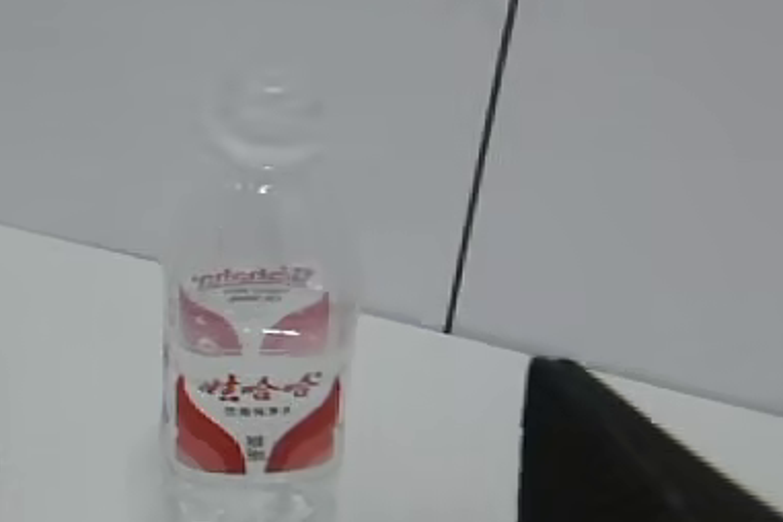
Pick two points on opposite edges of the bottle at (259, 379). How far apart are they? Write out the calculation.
True size ~ 5.7 cm
Edges: (164, 377), (348, 382)
Size in the image = sqrt((348 - 164)**2 + (382 - 377)**2) = 184 px
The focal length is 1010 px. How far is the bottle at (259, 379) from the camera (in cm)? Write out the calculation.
Distance = focal length * true size / size in the image = 1010 * 5.7 / 184 = 31.3 cm
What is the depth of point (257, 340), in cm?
28.9
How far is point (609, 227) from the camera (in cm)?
51.1
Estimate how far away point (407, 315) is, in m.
0.58
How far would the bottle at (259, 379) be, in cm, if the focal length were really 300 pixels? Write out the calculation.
Distance = focal length * true size / size in the image = 300 * 5.7 / 184 = 9.3 cm
